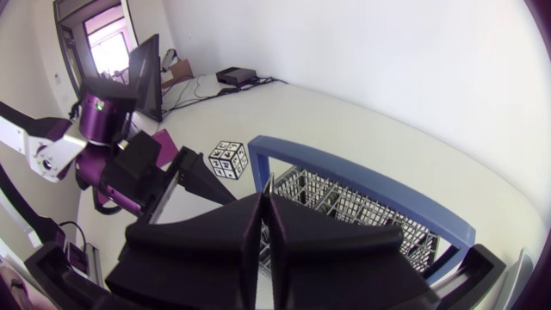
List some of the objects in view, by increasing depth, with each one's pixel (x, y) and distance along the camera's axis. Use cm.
white marker cube: [229, 159], 40.1 cm
black computer monitor: [144, 67], 73.9 cm
small black box: [237, 77], 88.5 cm
cardboard box: [180, 71], 182.1 cm

